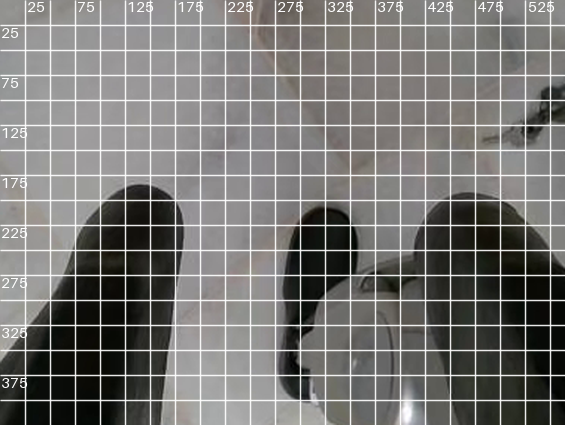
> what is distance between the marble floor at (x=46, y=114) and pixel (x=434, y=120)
16.0 inches
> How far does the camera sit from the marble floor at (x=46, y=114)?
24.6 inches
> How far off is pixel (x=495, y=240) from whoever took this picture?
3.4 inches
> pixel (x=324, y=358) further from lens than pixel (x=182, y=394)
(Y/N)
N
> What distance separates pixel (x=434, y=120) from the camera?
25.1 inches
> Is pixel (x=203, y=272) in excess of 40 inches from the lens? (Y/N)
N
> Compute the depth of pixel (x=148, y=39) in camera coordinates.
24.5 inches
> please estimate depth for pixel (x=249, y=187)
25.1 inches
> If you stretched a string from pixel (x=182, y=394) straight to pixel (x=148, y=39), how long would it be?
14.8 inches
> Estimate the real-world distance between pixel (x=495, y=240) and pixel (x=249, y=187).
21.9 inches
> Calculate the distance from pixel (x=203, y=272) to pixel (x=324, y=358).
11.6 inches
